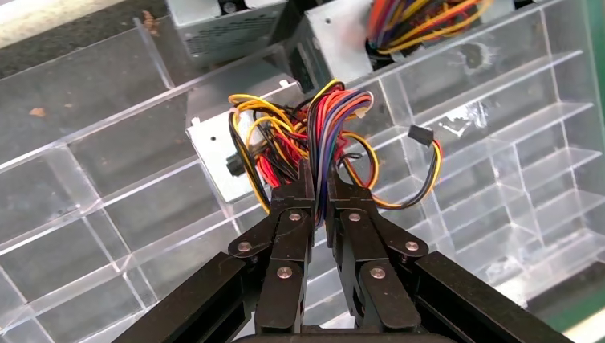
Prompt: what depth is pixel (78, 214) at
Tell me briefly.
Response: The camera is separated from pixel (78, 214) by 39.6 cm.

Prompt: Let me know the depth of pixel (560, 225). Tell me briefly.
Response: The camera is separated from pixel (560, 225) by 52.0 cm.

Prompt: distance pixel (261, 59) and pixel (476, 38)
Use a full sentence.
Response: A string stretched from pixel (261, 59) to pixel (476, 38) would measure 28.4 cm.

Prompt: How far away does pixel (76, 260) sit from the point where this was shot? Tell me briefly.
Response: The photo places pixel (76, 260) at a depth of 40.6 cm.

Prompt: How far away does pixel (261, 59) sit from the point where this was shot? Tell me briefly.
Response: The depth at pixel (261, 59) is 39.2 cm.

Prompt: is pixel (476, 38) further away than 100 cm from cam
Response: No.

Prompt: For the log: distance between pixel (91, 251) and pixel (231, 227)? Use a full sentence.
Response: A string stretched from pixel (91, 251) to pixel (231, 227) would measure 16.7 cm.

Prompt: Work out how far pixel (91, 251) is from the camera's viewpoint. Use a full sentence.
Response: Seen from the camera, pixel (91, 251) lies at a depth of 40.8 cm.

